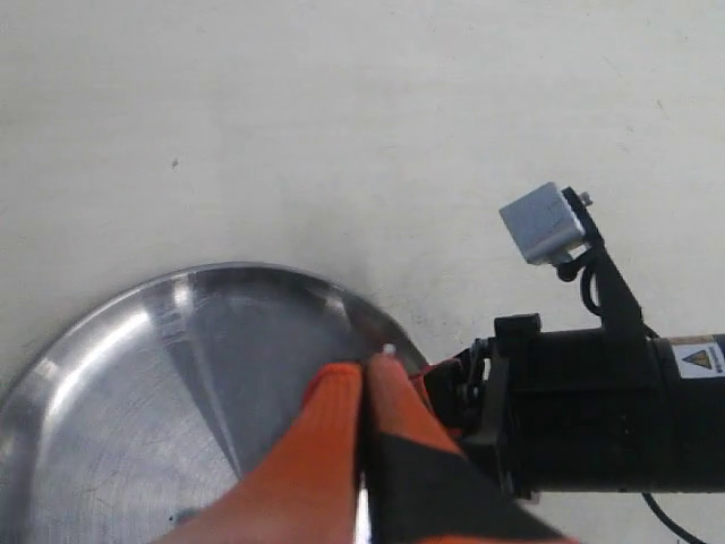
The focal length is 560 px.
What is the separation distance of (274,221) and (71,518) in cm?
20.7

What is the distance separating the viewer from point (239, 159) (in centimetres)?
40.3

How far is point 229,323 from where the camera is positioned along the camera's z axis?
0.344 metres

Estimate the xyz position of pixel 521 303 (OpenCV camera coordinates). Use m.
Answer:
(0.121, 0.043, 0.421)

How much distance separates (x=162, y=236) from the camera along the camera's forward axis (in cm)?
36.1

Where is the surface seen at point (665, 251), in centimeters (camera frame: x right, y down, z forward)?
(26.4, 0.4, 48.8)

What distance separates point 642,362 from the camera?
0.228 m

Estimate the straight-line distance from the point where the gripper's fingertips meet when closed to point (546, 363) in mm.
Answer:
150

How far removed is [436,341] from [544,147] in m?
0.215

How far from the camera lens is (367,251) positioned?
1.337 ft

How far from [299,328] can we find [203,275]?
6.9 centimetres

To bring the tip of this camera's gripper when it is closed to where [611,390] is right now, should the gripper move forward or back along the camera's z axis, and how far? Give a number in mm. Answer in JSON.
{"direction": "forward", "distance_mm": 110}

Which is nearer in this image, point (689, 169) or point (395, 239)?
point (395, 239)

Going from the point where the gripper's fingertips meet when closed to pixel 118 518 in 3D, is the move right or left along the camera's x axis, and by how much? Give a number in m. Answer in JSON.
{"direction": "left", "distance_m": 0.122}

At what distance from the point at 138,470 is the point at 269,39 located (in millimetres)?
333

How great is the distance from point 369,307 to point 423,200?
116 mm

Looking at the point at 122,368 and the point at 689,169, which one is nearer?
the point at 122,368

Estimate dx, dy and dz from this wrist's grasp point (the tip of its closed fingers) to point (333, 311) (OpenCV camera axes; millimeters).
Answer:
(-20, 11, 245)

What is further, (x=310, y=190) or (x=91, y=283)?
(x=310, y=190)

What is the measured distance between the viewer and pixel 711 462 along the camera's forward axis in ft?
0.697

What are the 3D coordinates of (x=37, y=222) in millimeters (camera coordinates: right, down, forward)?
(-195, -14, 339)

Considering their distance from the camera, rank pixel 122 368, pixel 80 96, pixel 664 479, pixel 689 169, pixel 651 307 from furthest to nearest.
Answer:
pixel 689 169 → pixel 651 307 → pixel 80 96 → pixel 122 368 → pixel 664 479

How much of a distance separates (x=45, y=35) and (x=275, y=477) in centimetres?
42.0

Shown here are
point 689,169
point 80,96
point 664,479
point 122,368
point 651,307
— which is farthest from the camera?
point 689,169

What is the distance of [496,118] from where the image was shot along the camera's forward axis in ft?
1.647

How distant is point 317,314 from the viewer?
363mm

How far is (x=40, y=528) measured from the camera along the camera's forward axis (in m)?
0.266
